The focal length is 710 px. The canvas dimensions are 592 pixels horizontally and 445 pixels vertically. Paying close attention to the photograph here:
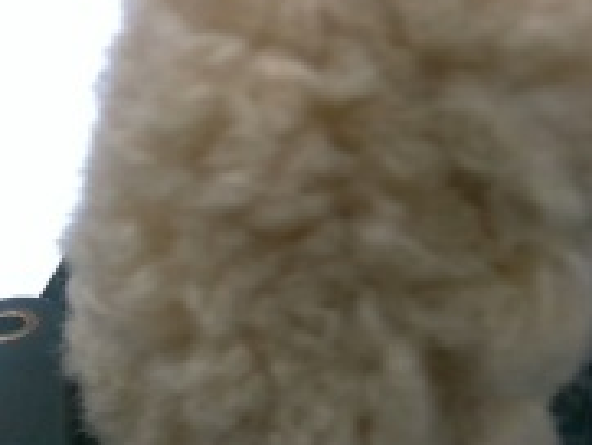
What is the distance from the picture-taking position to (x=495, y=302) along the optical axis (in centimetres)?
6.4

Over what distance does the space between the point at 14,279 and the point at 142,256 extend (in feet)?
0.364

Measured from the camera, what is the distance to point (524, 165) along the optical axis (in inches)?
2.47

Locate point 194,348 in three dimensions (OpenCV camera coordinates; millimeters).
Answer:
(-9, 11, 64)

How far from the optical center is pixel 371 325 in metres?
0.063

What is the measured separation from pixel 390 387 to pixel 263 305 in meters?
0.014

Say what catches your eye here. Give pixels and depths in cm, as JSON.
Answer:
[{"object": "fleece", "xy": [354, 175], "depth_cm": 6.2}]

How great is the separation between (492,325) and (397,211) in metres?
0.014

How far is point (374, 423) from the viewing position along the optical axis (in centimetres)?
6.4

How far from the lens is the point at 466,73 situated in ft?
0.200

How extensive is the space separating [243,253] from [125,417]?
0.019m

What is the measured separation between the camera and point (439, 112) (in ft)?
0.202

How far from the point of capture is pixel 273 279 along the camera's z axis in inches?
2.49

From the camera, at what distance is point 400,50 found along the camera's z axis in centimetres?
6.1

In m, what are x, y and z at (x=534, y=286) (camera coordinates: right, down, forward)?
(0.022, 0.006, 0.065)
